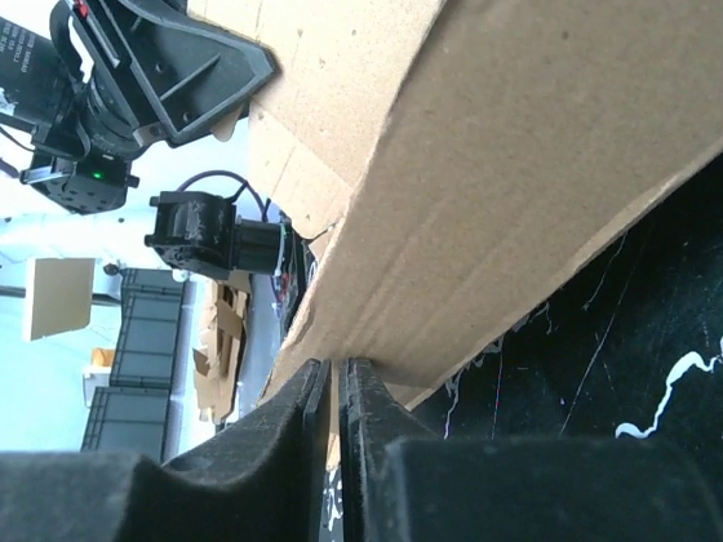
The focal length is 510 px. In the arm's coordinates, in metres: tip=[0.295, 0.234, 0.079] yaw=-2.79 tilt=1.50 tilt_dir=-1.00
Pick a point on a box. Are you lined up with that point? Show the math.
Box: pixel (466, 143)
Where the gripper would land if lowered straight down: (338, 368)
Error right in the picture ≈ 0.074 m
Error up in the picture ≈ 0.020 m
Picture right, in the arm's axes = (cos(yaw), sin(yaw)) = (cos(-2.79), sin(-2.79)) = (-0.939, -0.344)
Picture up, in the arm's axes = (-sin(yaw), cos(yaw)) = (0.344, -0.939)
Move = error right × picture right + error up × picture up = 0.074 × (-0.939, -0.344) + 0.020 × (0.344, -0.939) = (-0.063, -0.044) m
Goal = tip + move = (0.295, 0.234) + (-0.063, -0.044) = (0.232, 0.190) m
Distance to move = √((-0.063)² + (-0.044)²) = 0.077 m
Lined up (within 0.02 m)? 0.077 ≥ 0.02, so no
